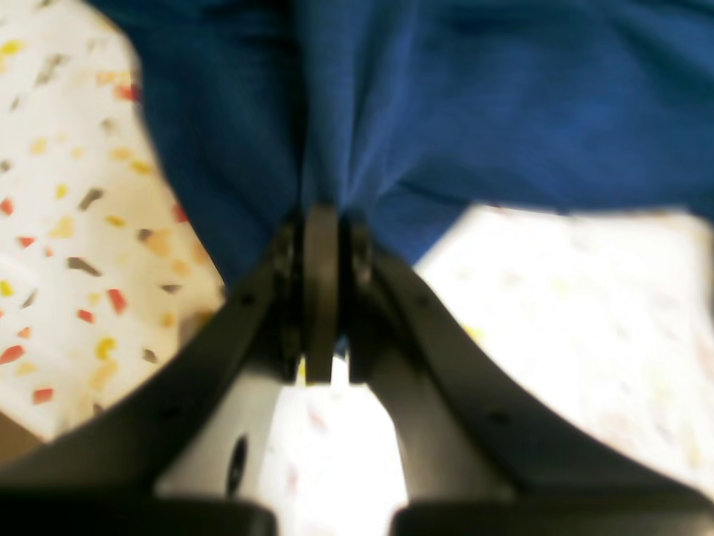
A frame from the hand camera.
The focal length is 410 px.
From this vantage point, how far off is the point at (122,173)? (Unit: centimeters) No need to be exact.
20 centimetres.
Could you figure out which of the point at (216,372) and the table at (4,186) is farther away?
The table at (4,186).
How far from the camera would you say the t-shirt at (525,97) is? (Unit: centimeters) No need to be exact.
19 centimetres.
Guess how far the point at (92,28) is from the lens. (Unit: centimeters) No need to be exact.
19 centimetres.
